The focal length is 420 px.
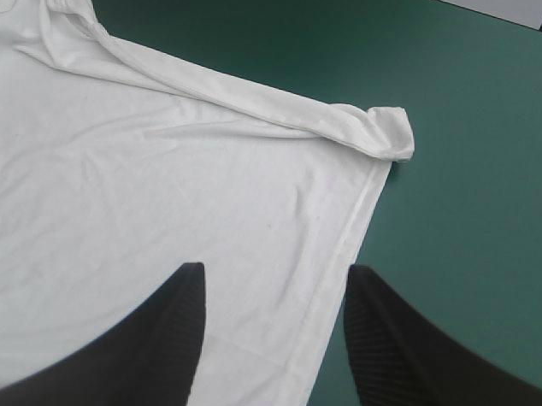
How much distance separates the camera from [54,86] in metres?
0.49

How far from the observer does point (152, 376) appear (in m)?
0.07

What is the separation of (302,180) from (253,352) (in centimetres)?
17.3

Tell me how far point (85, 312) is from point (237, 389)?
6.00 inches

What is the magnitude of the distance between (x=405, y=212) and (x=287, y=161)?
0.13 metres

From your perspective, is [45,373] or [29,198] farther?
[29,198]

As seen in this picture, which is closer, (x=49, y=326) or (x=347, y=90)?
(x=49, y=326)

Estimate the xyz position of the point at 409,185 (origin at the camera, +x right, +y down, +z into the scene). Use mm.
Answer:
(144, -19, 441)

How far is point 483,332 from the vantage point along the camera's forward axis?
387mm

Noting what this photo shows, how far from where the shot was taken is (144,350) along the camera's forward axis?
0.252 feet

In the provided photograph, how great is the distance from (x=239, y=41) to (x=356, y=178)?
23.0cm

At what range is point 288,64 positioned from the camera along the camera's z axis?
504mm

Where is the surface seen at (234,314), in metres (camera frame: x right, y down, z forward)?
(-0.033, 0.101, 0.388)

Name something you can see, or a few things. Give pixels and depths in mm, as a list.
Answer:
- side hem [357,220]: 424 mm

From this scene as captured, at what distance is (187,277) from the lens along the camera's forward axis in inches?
4.22

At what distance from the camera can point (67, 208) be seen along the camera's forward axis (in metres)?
0.43

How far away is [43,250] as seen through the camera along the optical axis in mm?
411

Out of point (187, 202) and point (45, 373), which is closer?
point (45, 373)
